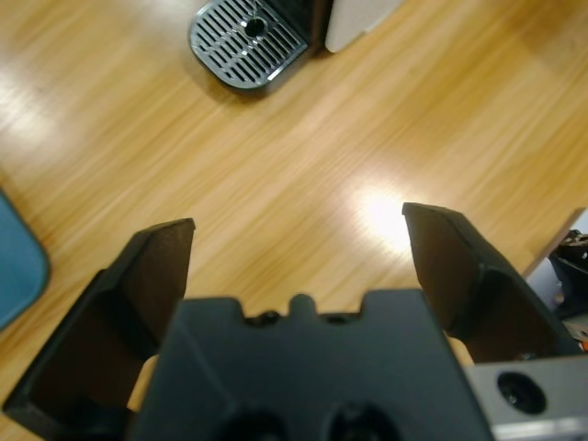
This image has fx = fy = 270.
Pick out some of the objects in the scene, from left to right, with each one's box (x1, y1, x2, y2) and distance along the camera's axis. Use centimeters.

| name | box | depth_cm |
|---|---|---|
| blue tray | [0, 190, 50, 329] | 22.5 |
| black coffee machine | [189, 0, 334, 94] | 22.4 |

